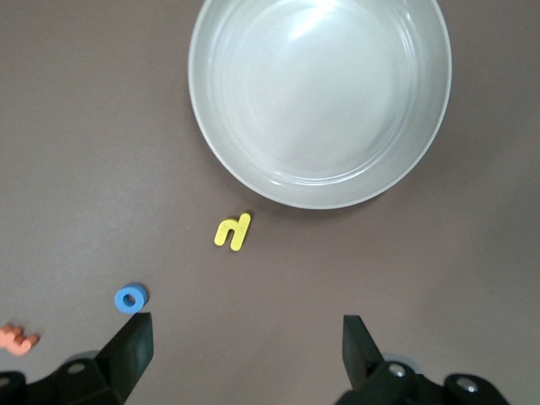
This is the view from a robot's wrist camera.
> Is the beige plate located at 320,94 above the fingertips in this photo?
Yes.
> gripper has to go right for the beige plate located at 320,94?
yes
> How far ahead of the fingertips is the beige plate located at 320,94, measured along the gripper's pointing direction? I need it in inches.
The remaining forward travel before the fingers are even with the beige plate located at 320,94 is 4.6 inches.
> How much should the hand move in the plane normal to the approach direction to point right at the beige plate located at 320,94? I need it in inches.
The in-plane displacement from the gripper axis to the beige plate located at 320,94 amounts to 2.0 inches to the right and 5.4 inches up.
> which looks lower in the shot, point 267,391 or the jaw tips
Point 267,391 is lower in the shot.
